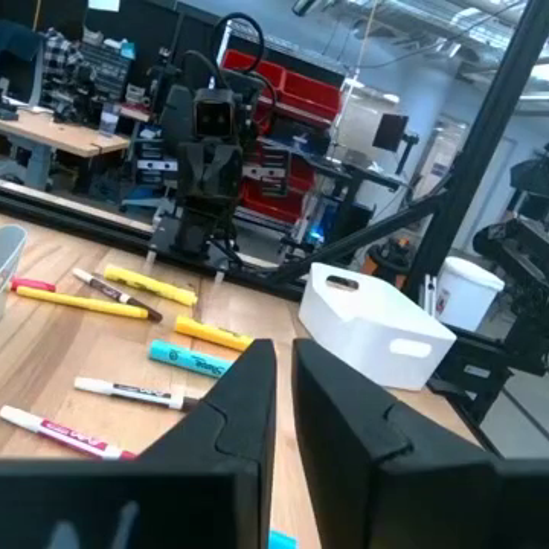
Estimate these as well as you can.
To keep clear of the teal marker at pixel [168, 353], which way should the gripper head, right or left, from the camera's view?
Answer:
Right.
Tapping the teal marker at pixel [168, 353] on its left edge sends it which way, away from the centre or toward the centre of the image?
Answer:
Toward the centre.
